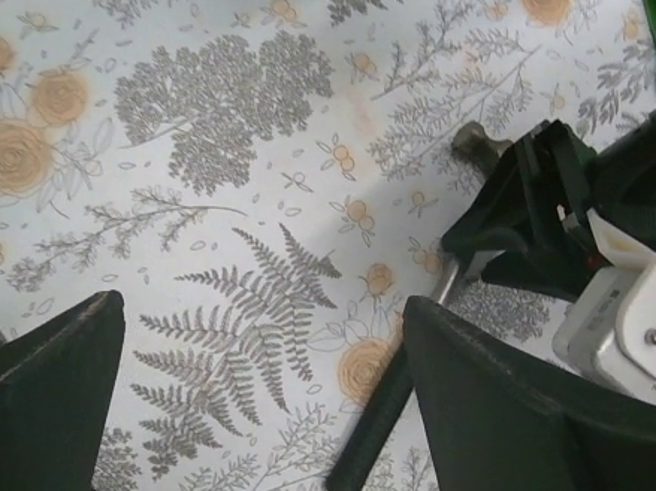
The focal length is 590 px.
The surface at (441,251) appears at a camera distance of 15.1 inches.
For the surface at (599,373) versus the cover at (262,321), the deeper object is the cover at (262,321).
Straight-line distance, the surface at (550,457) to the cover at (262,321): 10.6 inches.
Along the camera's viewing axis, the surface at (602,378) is 8.5 inches out.
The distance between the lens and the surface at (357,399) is 14.1 inches.
